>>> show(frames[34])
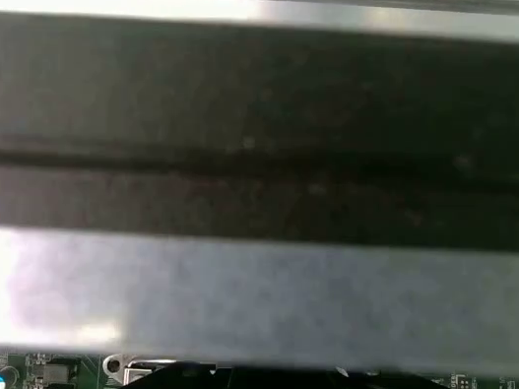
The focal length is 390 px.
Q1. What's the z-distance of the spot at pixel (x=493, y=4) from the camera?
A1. Approximately 0.208 metres.

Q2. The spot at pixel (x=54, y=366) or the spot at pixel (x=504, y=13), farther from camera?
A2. The spot at pixel (x=504, y=13).

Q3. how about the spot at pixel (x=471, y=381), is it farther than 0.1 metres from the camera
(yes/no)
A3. Yes.

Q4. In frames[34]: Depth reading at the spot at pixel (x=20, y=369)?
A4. Approximately 0.161 metres.

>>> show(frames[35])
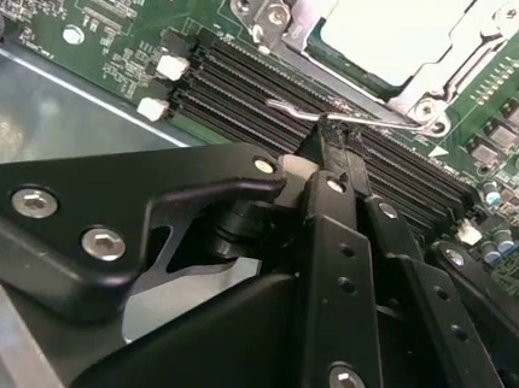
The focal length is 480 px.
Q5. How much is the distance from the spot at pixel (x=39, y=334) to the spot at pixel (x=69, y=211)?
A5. Approximately 0.018 metres.

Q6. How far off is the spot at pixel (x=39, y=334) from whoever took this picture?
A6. Approximately 0.068 metres.

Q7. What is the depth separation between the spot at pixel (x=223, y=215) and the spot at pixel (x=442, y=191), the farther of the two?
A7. Approximately 0.106 metres.

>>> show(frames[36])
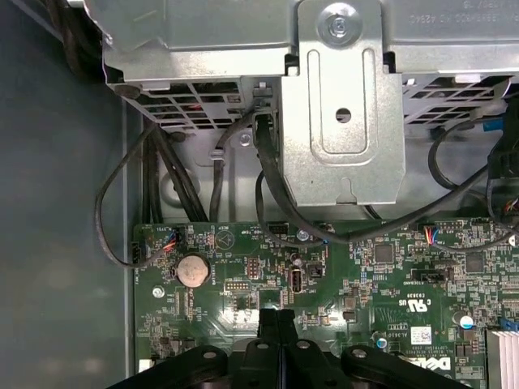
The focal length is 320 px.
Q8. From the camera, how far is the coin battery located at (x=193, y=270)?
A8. Approximately 0.202 metres.

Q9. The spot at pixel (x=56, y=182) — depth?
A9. Approximately 0.138 metres.

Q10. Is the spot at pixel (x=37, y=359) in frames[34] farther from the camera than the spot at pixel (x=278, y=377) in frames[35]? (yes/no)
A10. Yes.

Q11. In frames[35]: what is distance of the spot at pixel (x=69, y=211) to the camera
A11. Approximately 0.075 metres.

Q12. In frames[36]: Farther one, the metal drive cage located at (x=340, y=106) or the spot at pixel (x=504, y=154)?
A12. The spot at pixel (x=504, y=154).

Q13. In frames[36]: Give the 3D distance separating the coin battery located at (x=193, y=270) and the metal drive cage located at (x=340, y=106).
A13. Approximately 0.133 metres.

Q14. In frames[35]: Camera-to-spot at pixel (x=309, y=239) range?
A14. Approximately 0.092 metres.

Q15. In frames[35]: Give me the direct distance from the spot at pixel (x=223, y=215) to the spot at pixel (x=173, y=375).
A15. Approximately 0.049 metres.

